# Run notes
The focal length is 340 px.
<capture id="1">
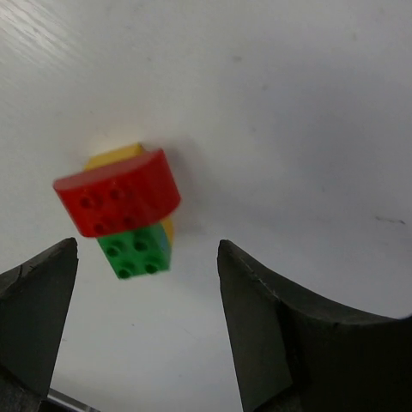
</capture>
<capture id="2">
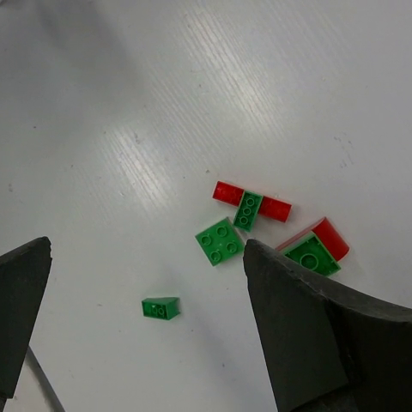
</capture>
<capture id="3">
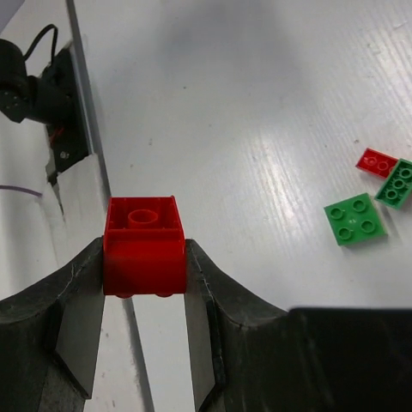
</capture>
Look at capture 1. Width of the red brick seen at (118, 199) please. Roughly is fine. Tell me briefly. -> The red brick seen at (118, 199) measures 3 cm across.
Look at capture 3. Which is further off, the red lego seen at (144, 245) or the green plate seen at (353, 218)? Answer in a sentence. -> Given the red lego seen at (144, 245) and the green plate seen at (353, 218), the farther one from the lens is the green plate.
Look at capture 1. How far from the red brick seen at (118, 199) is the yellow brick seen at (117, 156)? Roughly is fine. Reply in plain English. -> Straight-line distance, the yellow brick seen at (117, 156) to the red brick seen at (118, 199): 3 cm.
